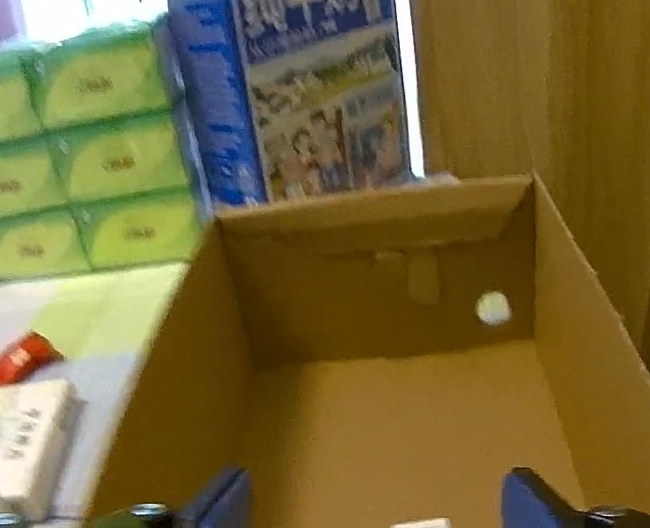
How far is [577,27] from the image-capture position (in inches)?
26.25

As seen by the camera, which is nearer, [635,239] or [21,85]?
[21,85]

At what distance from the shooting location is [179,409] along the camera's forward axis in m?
0.33

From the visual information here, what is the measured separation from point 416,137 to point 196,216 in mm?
277

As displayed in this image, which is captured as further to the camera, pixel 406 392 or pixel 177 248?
pixel 177 248

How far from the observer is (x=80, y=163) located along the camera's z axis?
2.003 feet

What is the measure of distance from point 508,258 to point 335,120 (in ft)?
0.93

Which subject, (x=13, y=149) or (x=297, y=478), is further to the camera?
(x=13, y=149)

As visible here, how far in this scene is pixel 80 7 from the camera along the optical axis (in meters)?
1.62

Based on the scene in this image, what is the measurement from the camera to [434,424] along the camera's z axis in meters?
0.41

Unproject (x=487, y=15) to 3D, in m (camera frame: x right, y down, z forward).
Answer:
(0.170, -0.271, 0.666)

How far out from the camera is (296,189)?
633mm

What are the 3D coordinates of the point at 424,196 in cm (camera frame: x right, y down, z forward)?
(6.2, -4.2, 41.1)

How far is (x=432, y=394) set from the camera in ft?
1.44

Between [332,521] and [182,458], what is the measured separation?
98 millimetres

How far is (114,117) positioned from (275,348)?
0.904 ft

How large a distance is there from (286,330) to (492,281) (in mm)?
148

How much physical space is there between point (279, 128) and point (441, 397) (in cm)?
29.4

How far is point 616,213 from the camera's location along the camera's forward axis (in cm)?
77.8

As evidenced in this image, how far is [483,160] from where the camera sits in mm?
747

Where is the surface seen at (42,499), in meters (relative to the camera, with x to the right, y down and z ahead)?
(-0.191, 0.152, 0.393)

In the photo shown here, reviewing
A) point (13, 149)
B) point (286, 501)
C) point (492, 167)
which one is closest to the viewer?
point (286, 501)

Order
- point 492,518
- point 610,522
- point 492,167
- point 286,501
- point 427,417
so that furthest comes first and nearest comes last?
1. point 492,167
2. point 427,417
3. point 286,501
4. point 492,518
5. point 610,522
